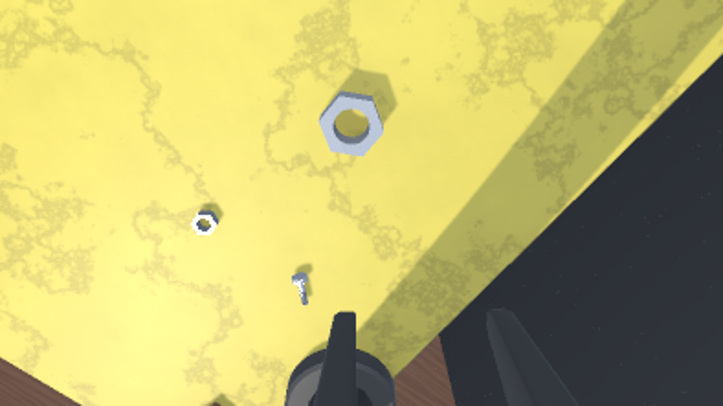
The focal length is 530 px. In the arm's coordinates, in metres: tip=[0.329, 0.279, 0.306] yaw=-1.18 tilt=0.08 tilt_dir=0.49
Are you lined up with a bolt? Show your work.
Bolt: at (300, 283)
Going straight down, the gripper lands at: (371, 66)
Gap right in the image ≈ -0.054 m
Gap up in the image ≈ -0.160 m
Image right, in the arm's axes = (cos(yaw), sin(yaw)) = (cos(-1.18), sin(-1.18)) = (0.381, -0.925)
Image up, in the arm's axes = (-sin(yaw), cos(yaw)) = (0.925, 0.381)
Move = gap right × image right + gap up × image up = -0.054 × (0.381, -0.925) + (-0.160) × (0.925, 0.381) = (-0.169, -0.011) m
Target = tip + move = (0.329, 0.279) + (-0.169, -0.011) = (0.160, 0.268) m
Distance to move = √((-0.169)² + (-0.011)²) = 0.169 m
Lined up (within 0.02 m)? 0.169 ≥ 0.02, so no
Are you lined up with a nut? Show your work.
Nut: at (349, 142)
Going straight down, the gripper lands at: (371, 66)
Gap right in the image ≈ -0.015 m
Gap up in the image ≈ -0.050 m
Image right, in the arm's axes = (cos(yaw), sin(yaw)) = (cos(-1.18), sin(-1.18)) = (0.381, -0.925)
Image up, in the arm's axes = (-sin(yaw), cos(yaw)) = (0.925, 0.381)
Move = gap right × image right + gap up × image up = -0.015 × (0.381, -0.925) + (-0.050) × (0.925, 0.381) = (-0.052, -0.005) m
Target = tip + move = (0.329, 0.279) + (-0.052, -0.005) = (0.277, 0.274) m
Distance to move = √((-0.052)² + (-0.005)²) = 0.052 m
Lined up (within 0.02 m)? 0.052 ≥ 0.02, so no
